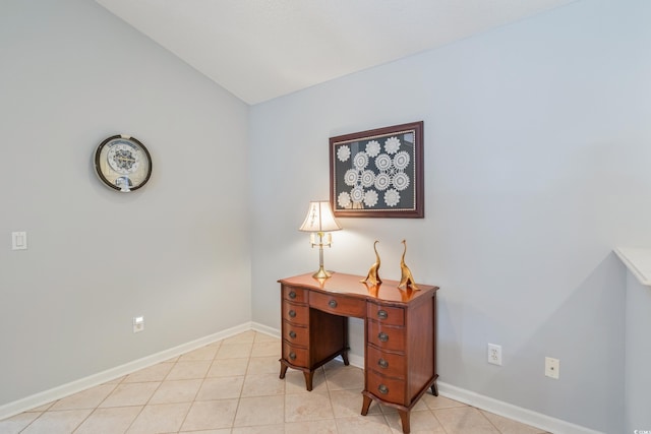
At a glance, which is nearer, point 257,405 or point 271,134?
point 257,405

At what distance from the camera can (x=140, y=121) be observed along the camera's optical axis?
2578mm

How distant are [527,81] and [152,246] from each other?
2886mm

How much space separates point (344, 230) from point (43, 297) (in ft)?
6.95

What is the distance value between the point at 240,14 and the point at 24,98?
1.47m

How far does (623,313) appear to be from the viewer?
156 centimetres

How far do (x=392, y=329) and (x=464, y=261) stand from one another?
25.6 inches

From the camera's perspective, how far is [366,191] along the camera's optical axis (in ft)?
8.01

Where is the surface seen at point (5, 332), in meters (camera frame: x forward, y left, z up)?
(1.96, 1.96, -0.71)

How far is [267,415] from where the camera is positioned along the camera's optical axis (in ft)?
6.32

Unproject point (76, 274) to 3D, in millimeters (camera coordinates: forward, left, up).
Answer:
(2256, 1751, -408)

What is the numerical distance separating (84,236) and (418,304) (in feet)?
7.67

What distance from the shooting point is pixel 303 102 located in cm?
287

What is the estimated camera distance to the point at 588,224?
1635mm

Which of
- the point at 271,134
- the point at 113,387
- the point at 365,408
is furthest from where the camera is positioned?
the point at 271,134

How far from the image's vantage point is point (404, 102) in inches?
88.9

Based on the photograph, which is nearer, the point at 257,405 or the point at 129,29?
the point at 257,405

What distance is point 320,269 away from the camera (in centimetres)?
247

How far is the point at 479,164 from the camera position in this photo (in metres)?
1.96

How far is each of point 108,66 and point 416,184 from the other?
95.5 inches

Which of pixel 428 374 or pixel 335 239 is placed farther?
pixel 335 239

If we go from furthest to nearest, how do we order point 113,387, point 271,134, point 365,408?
point 271,134
point 113,387
point 365,408

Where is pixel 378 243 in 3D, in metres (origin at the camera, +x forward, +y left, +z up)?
(2.41, -0.40, -0.20)
